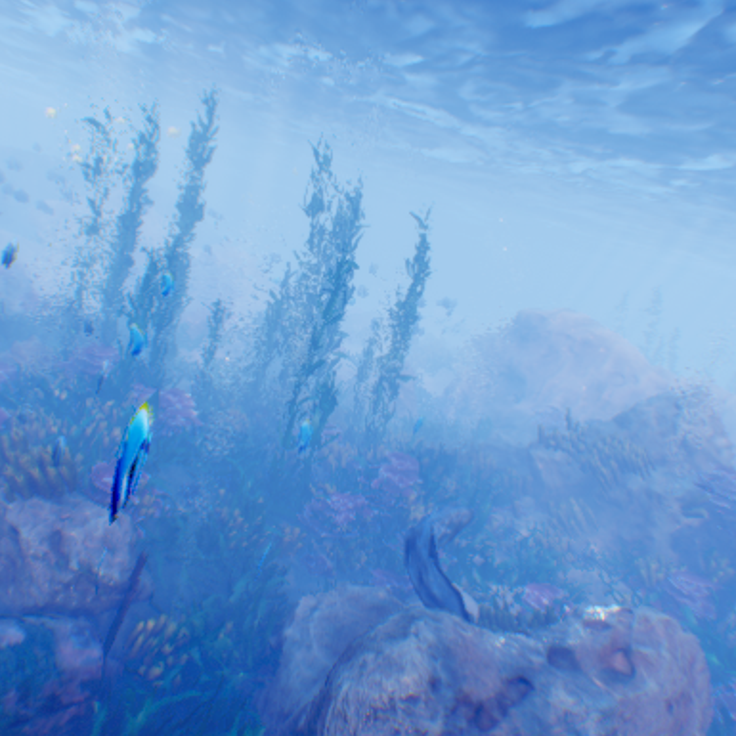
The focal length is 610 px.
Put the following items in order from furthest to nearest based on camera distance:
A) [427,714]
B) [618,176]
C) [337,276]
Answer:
[618,176] → [337,276] → [427,714]

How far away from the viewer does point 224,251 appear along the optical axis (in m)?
37.8

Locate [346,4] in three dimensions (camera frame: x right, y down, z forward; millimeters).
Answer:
(-619, -10529, 16655)

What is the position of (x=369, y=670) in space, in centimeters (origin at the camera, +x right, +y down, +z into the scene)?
(0, 326, 710)

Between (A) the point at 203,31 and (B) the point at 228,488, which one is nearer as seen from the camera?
(B) the point at 228,488

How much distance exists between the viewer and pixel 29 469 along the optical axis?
932cm

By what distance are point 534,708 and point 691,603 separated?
6897 mm

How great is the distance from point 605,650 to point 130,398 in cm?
1082

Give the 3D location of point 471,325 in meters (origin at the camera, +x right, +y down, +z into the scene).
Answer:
(9.08, -4.01, 54.70)

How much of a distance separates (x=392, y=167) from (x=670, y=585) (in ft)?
131

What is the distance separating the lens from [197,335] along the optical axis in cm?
2312

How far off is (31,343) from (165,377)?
3.63 m

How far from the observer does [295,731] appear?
25.8ft

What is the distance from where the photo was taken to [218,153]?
244ft

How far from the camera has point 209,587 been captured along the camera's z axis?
1125 cm

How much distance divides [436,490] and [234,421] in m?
5.60

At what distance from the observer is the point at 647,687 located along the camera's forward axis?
8296 mm

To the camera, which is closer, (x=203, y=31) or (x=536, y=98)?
(x=536, y=98)

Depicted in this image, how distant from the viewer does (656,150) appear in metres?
24.0

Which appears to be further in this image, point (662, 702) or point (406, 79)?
point (406, 79)

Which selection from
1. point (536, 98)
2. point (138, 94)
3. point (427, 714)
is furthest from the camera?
point (138, 94)

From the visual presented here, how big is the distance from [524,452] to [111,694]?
1281 cm

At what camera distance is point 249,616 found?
10825mm
